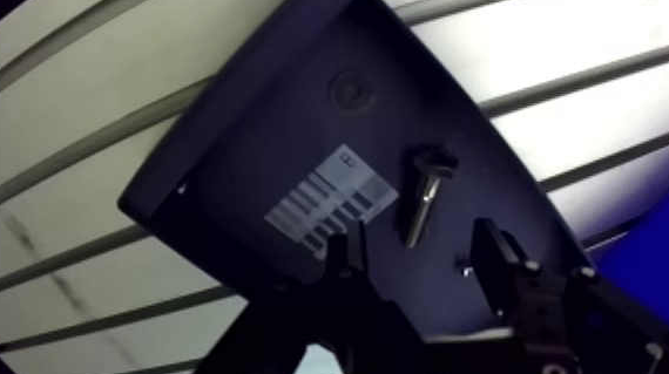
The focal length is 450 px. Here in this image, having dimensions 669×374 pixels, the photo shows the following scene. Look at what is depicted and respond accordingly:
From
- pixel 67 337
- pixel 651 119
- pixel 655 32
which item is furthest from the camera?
pixel 67 337

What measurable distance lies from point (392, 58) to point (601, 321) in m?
0.12

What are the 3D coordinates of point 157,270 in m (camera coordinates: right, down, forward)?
(-0.093, 0.043, 0.221)

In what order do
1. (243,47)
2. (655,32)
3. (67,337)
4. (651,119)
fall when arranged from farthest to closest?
1. (67,337)
2. (651,119)
3. (655,32)
4. (243,47)

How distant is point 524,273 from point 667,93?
0.484 feet

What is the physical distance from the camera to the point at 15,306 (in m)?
0.23

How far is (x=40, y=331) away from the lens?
0.24 metres

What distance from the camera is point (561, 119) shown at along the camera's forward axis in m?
0.19

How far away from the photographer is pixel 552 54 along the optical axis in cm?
17.4

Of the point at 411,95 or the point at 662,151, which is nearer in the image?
the point at 411,95

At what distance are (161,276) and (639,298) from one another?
25.6cm

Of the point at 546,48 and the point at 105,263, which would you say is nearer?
the point at 546,48

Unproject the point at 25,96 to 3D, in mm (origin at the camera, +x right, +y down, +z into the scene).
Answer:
(-144, -42, 170)

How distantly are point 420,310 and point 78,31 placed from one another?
0.22m

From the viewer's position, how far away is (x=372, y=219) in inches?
7.99

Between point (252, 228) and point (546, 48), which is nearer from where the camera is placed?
point (546, 48)

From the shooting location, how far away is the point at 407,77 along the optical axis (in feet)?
0.57

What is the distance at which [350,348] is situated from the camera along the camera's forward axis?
11.0 centimetres

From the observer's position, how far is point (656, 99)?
18.5cm

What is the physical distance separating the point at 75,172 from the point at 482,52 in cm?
19.3

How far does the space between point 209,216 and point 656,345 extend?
0.18 m

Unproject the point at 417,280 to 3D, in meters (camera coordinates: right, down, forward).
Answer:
(0.042, 0.048, 0.223)

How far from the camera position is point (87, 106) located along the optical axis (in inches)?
6.90
